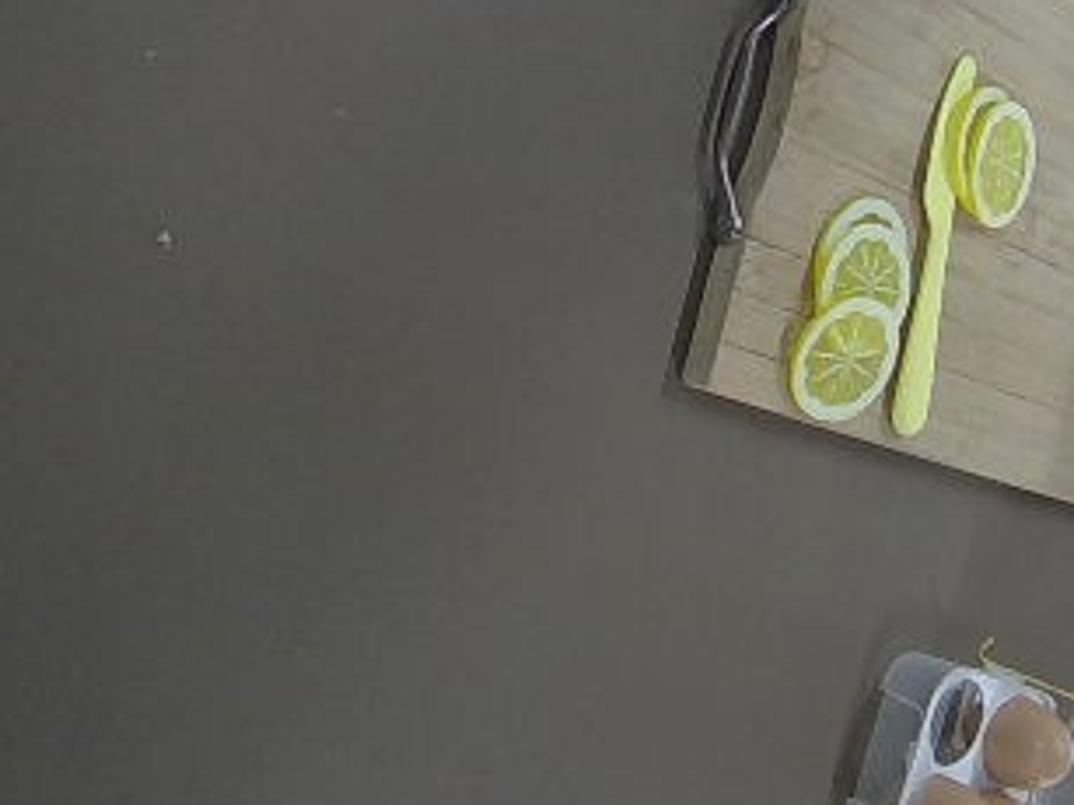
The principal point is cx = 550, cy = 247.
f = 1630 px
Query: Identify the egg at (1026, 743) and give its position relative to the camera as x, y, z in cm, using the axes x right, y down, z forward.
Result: (22.6, 23.6, 77.3)
